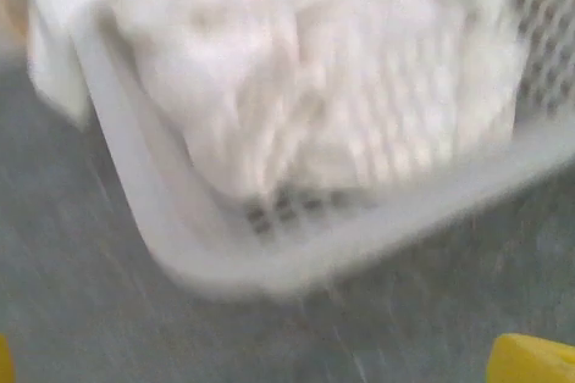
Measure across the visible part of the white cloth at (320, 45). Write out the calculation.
Actual span ≈ 30.2 cm
Edges: (29, 45), (524, 45)
Span in the image = 524 - 29 = 495 px
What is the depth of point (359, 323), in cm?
23.7
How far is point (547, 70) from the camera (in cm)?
27.4
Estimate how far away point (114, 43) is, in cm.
26.2
